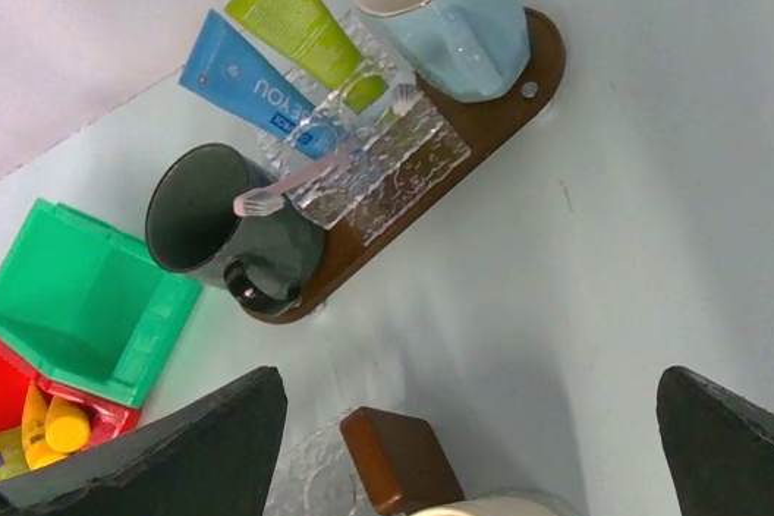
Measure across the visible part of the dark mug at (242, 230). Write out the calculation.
Actual span ≈ 11.8 cm
Endpoints: (157, 187), (316, 268)
Span in pixels = √((316 - 157)² + (268 - 187)²) = 178 px
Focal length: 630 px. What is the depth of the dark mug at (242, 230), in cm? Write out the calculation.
Depth = focal length · actual span / span in pixels = 630 · 11.8 / 178 = 41.8 cm
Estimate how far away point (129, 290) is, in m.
0.583
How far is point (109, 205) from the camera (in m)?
0.637
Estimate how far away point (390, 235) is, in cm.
44.5
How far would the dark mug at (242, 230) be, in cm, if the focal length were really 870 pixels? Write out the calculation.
Depth = focal length · actual span / span in pixels = 870 · 11.8 / 178 = 57.7 cm
